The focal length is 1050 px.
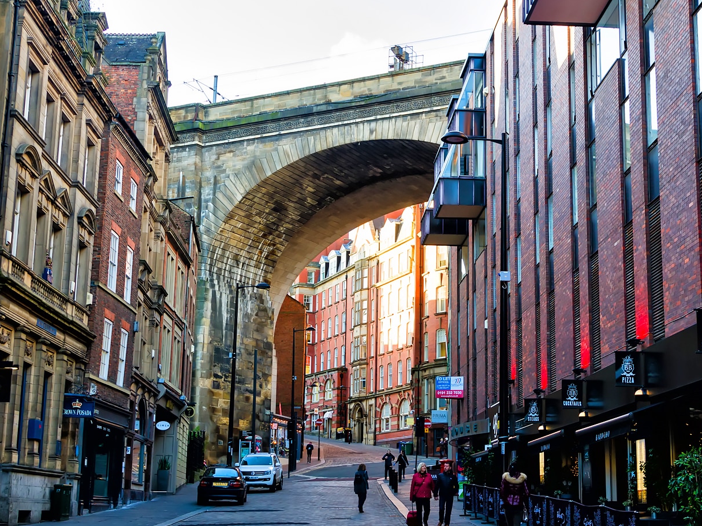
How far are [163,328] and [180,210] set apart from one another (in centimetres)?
835

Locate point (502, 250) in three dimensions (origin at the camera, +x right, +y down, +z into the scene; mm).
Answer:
(3883, -319, 26777)

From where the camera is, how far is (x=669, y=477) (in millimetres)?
18240

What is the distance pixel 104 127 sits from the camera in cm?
3236

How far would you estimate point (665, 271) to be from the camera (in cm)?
1988

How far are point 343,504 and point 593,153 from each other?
599 inches

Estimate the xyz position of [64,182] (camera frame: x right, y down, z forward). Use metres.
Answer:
(-7.82, -2.20, 29.04)

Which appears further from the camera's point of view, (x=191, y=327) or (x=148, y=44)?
(x=191, y=327)

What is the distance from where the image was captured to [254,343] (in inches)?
2507

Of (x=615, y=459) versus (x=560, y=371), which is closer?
(x=615, y=459)

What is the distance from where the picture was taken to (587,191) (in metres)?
26.3

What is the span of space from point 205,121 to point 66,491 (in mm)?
37475

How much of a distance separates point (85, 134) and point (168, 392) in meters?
16.8

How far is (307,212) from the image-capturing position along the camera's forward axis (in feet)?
207

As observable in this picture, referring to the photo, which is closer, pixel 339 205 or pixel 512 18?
pixel 512 18

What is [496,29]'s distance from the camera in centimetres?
4233

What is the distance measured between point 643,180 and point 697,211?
3427 mm

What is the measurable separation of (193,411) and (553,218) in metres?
25.2

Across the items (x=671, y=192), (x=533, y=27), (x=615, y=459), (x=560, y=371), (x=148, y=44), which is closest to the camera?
(x=671, y=192)

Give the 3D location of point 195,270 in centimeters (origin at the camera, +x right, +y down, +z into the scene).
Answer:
(-851, 43, 5808)

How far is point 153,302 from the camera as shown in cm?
4098

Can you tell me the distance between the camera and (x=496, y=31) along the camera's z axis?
139 ft

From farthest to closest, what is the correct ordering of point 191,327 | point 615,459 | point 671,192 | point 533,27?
point 191,327 → point 533,27 → point 615,459 → point 671,192
